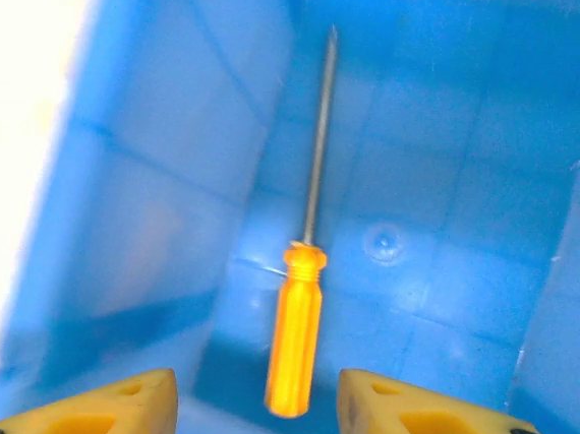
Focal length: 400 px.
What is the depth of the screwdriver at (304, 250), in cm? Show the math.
Physical size ≈ 16.7 cm
Edges: (284, 417), (333, 27)
Size in the image = √((333 − 284)² + (417 − 27)²) = 393 px
Distance = focal length × physical size / size in the image = 400 × 16.7 / 393 = 17.0 cm
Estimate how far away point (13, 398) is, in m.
0.078
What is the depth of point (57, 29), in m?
0.210
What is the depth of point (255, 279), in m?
0.180
